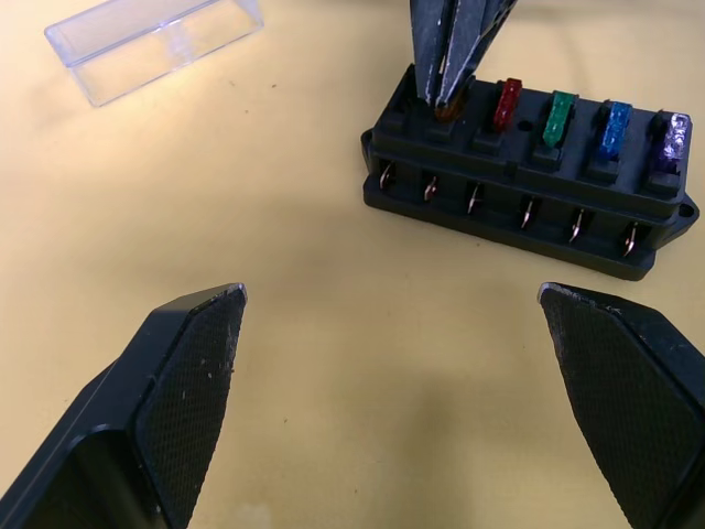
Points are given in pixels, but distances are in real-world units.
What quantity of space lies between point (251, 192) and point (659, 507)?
14.8 centimetres

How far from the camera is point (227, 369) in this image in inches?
3.48

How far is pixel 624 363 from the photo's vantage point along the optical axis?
0.070 m

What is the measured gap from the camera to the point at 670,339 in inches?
2.63

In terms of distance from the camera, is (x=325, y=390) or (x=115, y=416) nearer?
(x=115, y=416)

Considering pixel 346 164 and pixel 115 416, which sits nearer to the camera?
pixel 115 416

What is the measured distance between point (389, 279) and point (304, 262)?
0.030m

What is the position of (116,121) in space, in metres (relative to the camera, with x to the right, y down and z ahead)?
(-0.105, -0.064, 0.192)

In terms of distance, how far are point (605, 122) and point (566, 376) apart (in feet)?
0.274

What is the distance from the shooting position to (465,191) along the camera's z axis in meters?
0.143

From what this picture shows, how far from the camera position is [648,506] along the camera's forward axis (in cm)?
6.4

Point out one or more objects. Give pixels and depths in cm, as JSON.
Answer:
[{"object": "amber fuse", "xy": [446, 108], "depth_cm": 13.1}]

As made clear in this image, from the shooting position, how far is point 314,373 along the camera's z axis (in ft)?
0.414

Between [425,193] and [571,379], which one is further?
[425,193]

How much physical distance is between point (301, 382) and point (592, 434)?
0.074 metres

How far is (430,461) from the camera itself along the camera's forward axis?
0.113m

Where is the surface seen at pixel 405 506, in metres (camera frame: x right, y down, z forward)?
(0.014, 0.061, 0.109)

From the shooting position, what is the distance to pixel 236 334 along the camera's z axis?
9.5cm
